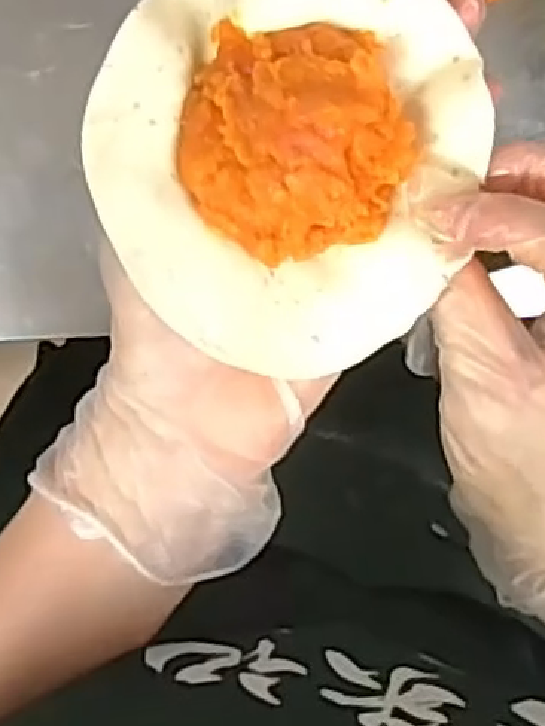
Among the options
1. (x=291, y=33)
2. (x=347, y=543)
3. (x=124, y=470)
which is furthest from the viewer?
(x=347, y=543)

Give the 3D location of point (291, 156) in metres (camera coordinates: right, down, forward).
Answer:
(0.005, -0.057, 0.255)

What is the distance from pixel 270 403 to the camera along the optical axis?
0.284 meters

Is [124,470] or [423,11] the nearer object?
[423,11]

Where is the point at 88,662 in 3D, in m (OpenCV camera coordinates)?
(-0.058, 0.093, 0.313)

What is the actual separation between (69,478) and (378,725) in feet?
0.380

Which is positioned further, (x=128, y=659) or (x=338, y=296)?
(x=128, y=659)

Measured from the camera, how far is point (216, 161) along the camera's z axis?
0.865 feet

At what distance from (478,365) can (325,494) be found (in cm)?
28.8

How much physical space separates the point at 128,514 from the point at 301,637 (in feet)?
0.276

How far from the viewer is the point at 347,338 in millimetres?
286

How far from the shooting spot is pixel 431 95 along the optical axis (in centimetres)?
27.5

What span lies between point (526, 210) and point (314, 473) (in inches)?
12.85

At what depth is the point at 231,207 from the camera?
0.880 ft

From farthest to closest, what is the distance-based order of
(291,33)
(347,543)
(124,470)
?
(347,543), (124,470), (291,33)

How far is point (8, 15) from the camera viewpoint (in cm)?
54.1

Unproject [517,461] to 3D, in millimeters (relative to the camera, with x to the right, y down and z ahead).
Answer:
(71, 28, 291)

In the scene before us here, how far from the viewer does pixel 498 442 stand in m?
0.290

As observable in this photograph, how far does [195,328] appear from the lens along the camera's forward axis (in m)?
0.273

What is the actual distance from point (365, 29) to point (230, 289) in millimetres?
86

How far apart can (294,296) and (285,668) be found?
0.119 meters

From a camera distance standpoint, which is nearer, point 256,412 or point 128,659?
point 256,412

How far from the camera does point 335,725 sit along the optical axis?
0.295m
